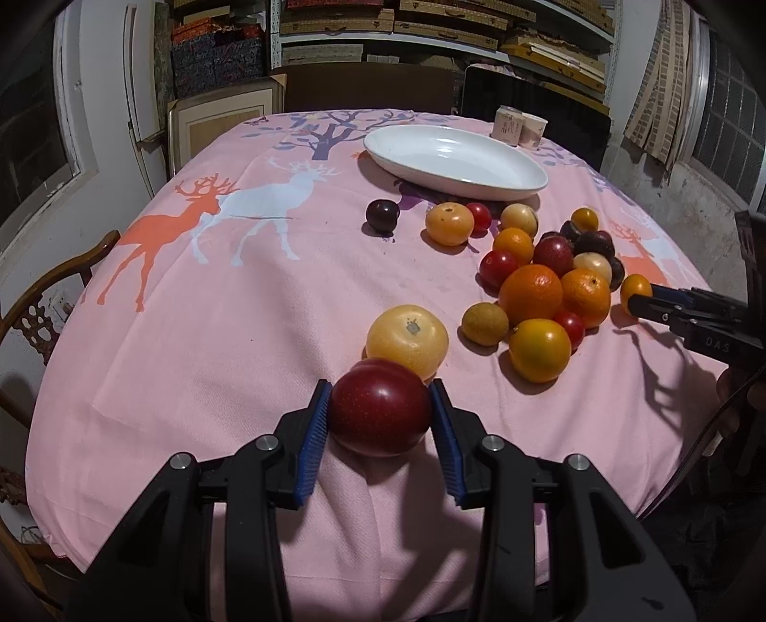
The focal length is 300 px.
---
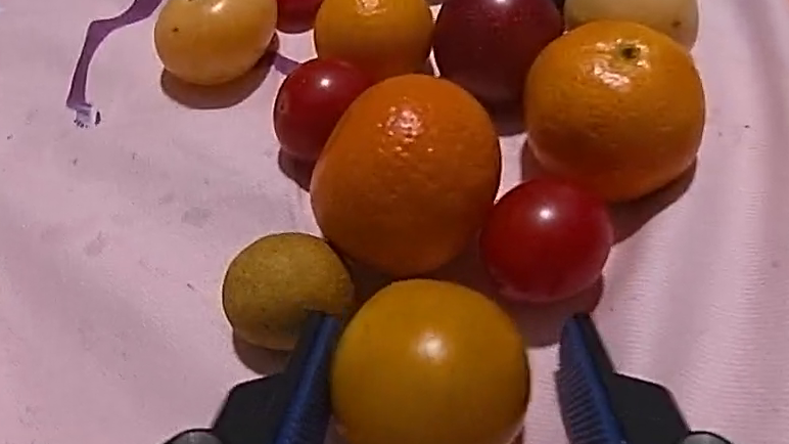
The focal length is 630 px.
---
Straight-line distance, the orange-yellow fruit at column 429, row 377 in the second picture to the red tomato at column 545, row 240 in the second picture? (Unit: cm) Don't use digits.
Four centimetres
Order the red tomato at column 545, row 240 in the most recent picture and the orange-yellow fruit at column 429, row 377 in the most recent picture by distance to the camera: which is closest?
The orange-yellow fruit
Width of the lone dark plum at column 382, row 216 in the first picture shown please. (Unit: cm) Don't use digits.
Three centimetres
